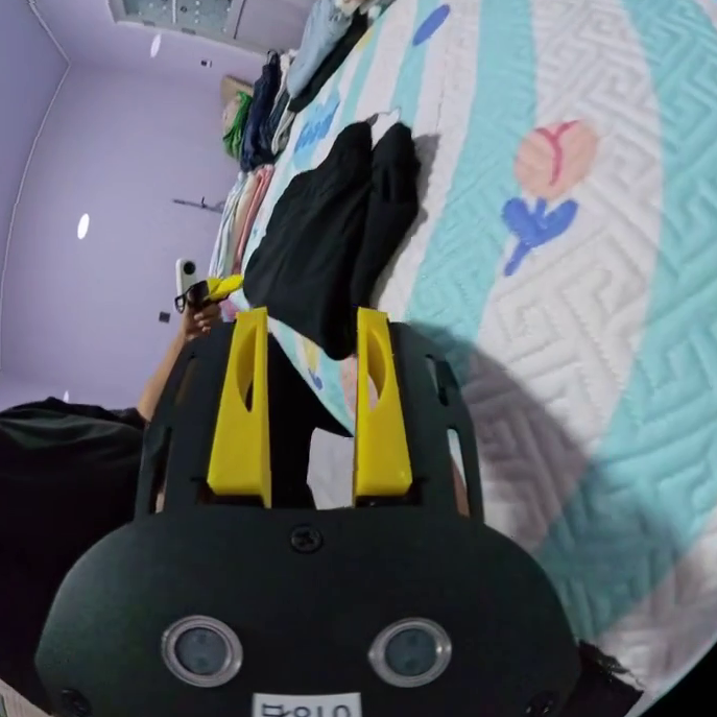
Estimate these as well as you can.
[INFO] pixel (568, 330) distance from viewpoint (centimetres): 9.3
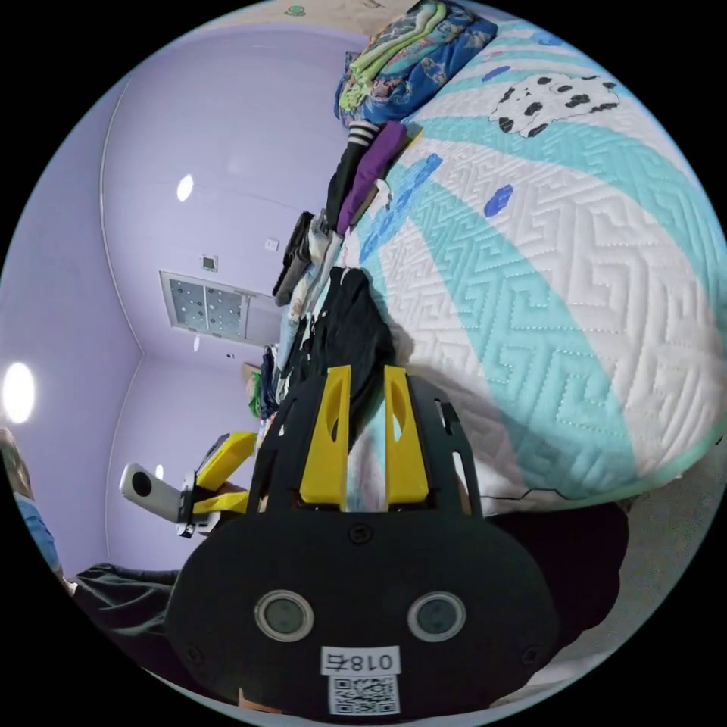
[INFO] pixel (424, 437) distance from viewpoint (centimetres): 7.8
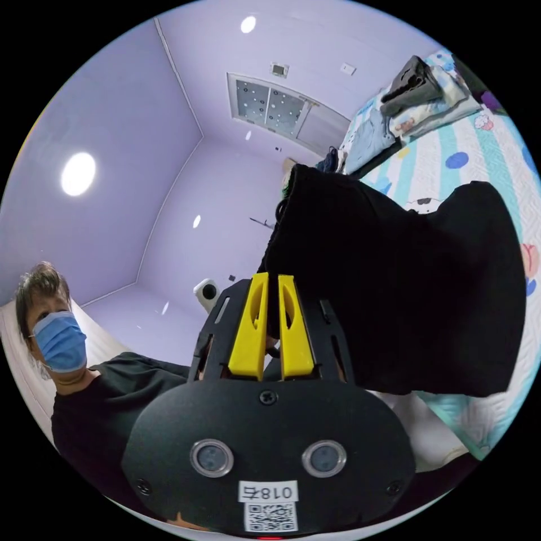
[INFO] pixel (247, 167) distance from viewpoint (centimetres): 205.4
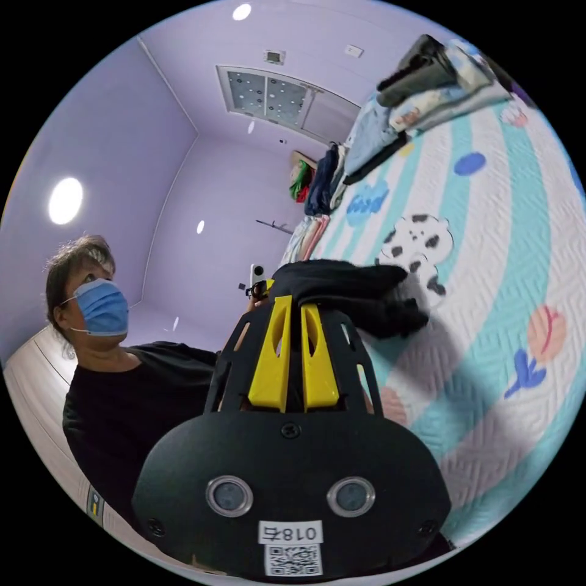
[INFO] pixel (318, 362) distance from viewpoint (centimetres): 7.4
